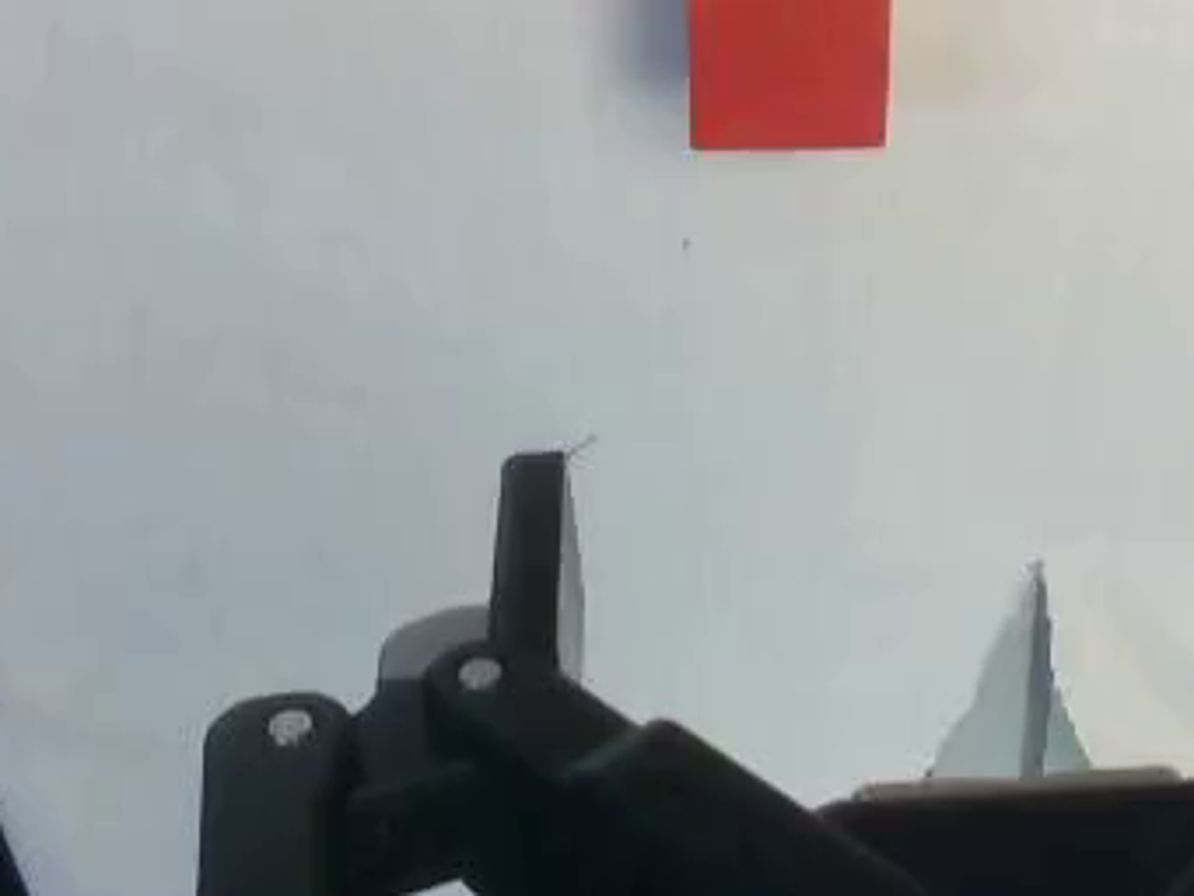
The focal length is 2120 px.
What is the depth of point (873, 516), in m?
0.679
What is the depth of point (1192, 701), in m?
0.734
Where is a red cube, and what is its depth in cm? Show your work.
Location: (789, 12)
Edge pixels: (688, 15), (891, 15)
Apparent span = 891 - 688 = 203 px
Physical span ≈ 4.8 cm
Depth = focal length * physical span / apparent span = 2120 * 4.8 / 203 = 50.1 cm
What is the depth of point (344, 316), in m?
0.631
